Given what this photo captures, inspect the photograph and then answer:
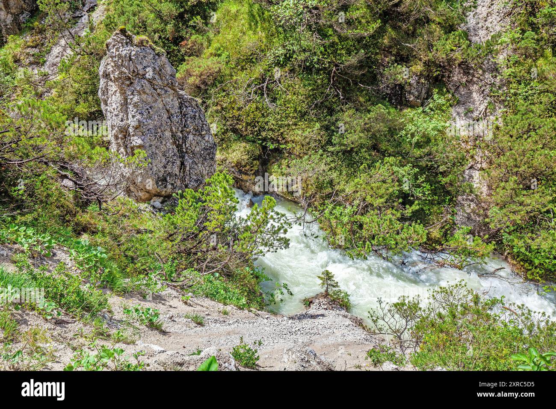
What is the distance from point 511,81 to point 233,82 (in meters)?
12.3

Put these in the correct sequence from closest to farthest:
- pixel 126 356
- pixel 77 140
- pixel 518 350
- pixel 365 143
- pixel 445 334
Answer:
1. pixel 126 356
2. pixel 518 350
3. pixel 445 334
4. pixel 77 140
5. pixel 365 143

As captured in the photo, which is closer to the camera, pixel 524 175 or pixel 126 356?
pixel 126 356

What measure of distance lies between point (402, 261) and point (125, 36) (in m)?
12.4

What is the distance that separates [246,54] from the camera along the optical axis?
1465cm

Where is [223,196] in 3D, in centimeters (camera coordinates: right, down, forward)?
(-143, -22, 772)

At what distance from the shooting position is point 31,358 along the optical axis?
3.36m

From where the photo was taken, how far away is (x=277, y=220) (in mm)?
8133

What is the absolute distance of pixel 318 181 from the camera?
41.5 ft

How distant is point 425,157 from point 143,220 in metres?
11.1

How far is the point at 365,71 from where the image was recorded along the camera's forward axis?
14.2 meters

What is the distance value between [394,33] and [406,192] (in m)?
8.14

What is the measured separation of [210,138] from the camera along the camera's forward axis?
11.4 metres

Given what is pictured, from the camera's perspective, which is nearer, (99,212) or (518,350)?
(518,350)

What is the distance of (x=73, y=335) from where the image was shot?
165 inches

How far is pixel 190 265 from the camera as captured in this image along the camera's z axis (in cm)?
831

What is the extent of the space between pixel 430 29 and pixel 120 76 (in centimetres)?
1404

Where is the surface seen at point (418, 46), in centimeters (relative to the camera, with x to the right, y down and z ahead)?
(673, -757, 1427)

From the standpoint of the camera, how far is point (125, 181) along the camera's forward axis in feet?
27.8

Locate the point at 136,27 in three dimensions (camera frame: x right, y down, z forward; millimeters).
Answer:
(-6941, -8679, 14578)

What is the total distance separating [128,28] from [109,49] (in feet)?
20.0

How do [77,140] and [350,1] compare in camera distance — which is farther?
[350,1]

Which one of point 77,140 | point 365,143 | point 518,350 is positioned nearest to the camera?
point 518,350
